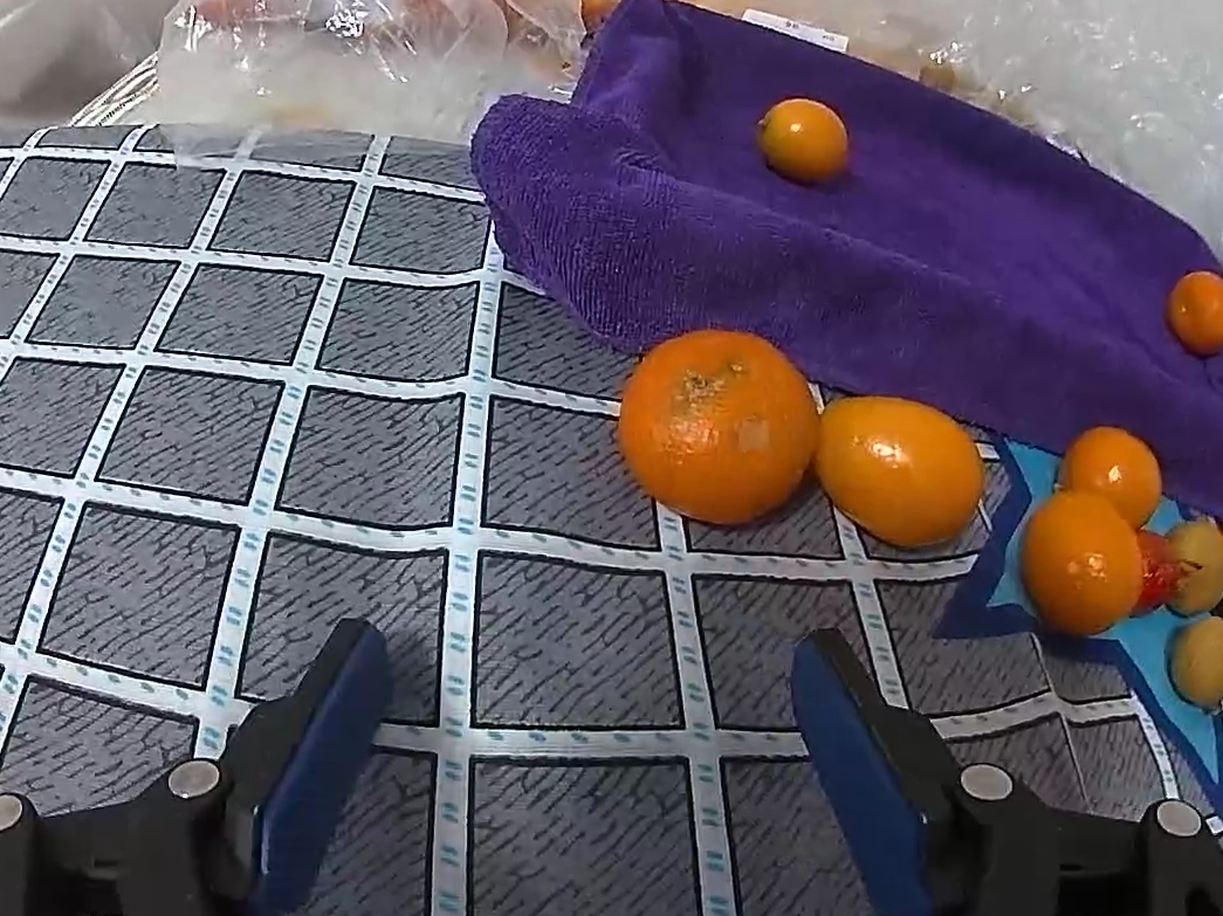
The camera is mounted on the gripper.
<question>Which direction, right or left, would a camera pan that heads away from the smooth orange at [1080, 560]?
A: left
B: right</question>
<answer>A</answer>
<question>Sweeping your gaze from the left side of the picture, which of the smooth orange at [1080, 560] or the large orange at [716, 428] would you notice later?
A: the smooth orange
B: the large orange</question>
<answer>A</answer>
